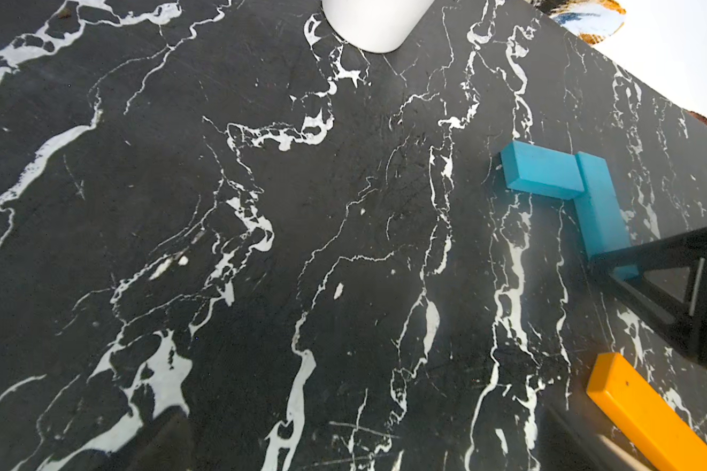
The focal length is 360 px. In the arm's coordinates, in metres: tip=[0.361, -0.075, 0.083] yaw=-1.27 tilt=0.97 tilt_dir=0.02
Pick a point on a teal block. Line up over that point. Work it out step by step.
Teal block: pixel (542, 171)
Spot straight below the gripper: (302, 416)
Gap right in the image: about 0.154 m
Gap up in the image: about 0.141 m
Image right, in the arm's axes = (cos(yaw), sin(yaw)) = (cos(-1.27), sin(-1.27)) = (0.296, -0.955)
Image up, in the arm's axes = (-sin(yaw), cos(yaw)) = (0.955, 0.296)
Move = gap right * image right + gap up * image up = 0.154 * (0.296, -0.955) + 0.141 * (0.955, 0.296) = (0.180, -0.105) m
Target = tip + move = (0.361, -0.075) + (0.180, -0.105) = (0.541, -0.180) m
Length of the move = sqrt(0.180^2 + (-0.105)^2) = 0.208 m
Lined up already (within 0.02 m)? 0.208 >= 0.02, so no
